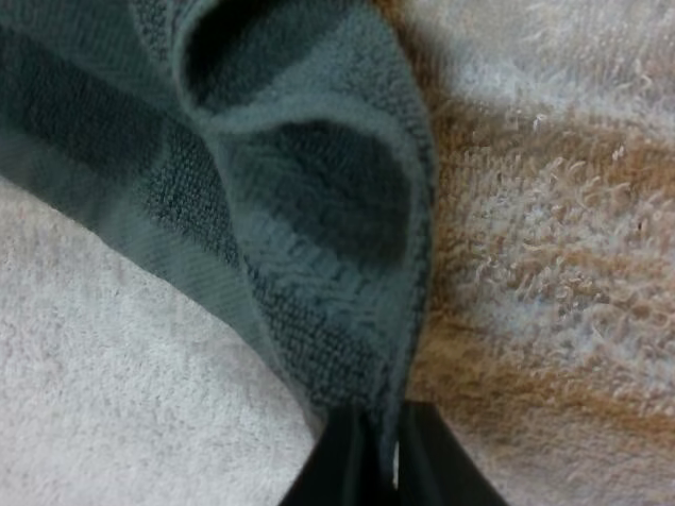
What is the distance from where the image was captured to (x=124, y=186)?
17.6cm

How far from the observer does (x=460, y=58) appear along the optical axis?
21.0 cm

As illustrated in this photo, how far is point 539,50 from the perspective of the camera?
0.673ft

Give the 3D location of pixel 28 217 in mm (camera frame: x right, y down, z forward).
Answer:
(-116, -13, 248)

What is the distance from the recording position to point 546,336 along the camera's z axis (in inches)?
8.16

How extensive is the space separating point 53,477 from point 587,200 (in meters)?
0.22

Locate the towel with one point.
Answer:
(327, 233)

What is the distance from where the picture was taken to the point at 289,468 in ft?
0.75

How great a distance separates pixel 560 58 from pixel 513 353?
0.09 metres

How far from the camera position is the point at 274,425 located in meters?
0.23

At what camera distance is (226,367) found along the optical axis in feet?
0.76

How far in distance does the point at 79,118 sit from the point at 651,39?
169mm

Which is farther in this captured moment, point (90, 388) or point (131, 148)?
point (90, 388)

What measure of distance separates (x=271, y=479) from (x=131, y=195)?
0.12 meters

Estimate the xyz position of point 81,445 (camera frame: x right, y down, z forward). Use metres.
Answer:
(-0.097, 0.073, 0.248)

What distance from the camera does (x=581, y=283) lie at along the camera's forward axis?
0.20 m
